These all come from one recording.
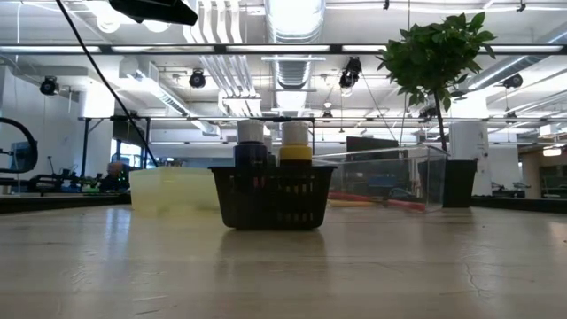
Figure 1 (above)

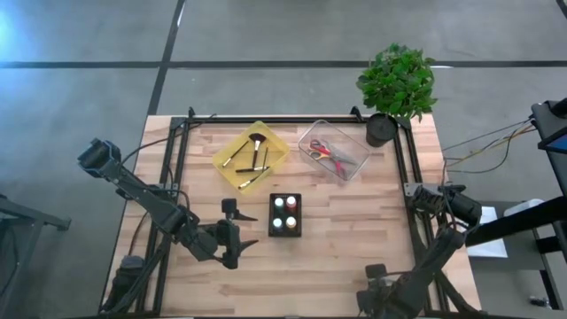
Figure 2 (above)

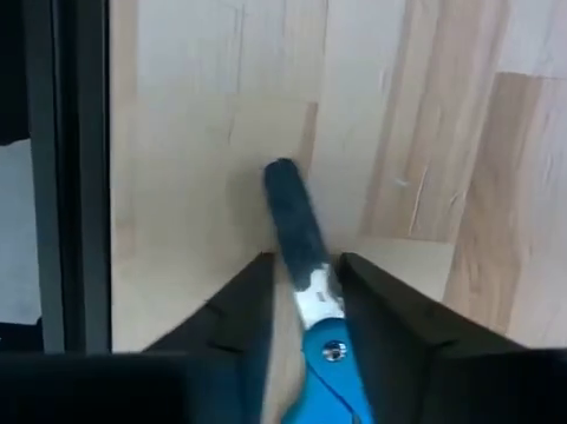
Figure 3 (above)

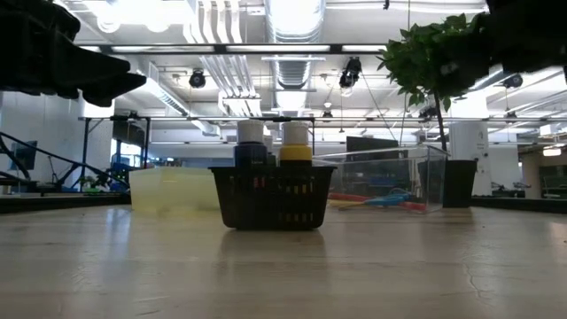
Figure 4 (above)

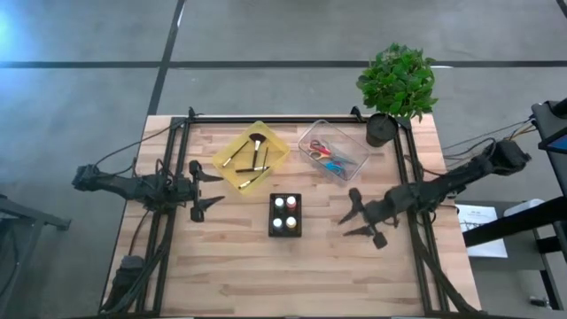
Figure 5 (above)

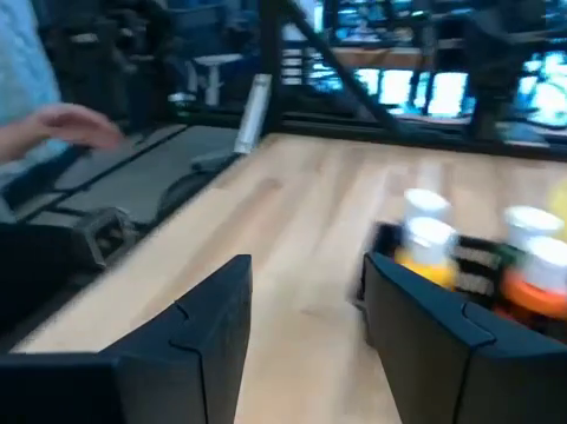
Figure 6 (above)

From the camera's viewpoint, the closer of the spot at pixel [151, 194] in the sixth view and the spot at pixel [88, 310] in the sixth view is the spot at pixel [88, 310] in the sixth view.
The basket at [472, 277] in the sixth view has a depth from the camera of 33 cm.
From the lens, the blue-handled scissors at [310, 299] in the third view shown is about 10 cm away.
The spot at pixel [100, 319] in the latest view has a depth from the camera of 32 cm.
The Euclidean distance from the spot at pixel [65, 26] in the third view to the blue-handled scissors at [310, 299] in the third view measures 9 cm.
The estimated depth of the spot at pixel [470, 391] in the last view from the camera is 6 cm.
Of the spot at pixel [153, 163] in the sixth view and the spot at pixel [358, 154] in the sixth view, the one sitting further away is the spot at pixel [153, 163] in the sixth view.
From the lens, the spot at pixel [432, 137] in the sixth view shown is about 63 cm away.
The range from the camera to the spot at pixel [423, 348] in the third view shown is 7 cm.
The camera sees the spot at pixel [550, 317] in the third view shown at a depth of 11 cm.
